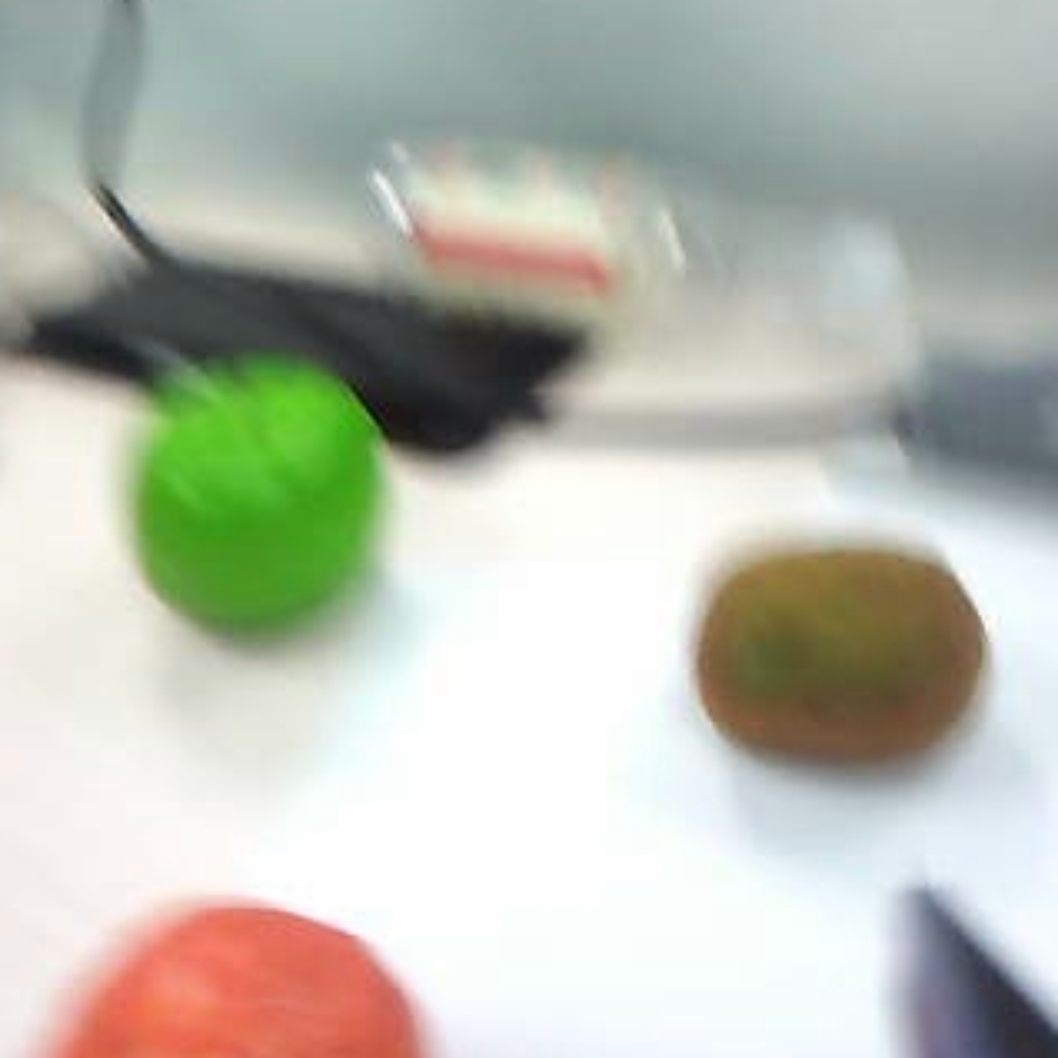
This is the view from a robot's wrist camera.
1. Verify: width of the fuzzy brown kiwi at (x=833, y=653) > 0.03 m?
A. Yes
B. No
A. Yes
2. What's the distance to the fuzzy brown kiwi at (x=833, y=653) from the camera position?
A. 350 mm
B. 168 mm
A. 350 mm
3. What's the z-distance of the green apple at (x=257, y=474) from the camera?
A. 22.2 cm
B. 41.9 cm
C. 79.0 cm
B. 41.9 cm
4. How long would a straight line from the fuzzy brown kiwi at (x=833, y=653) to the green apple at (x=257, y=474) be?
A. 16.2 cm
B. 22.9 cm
A. 16.2 cm
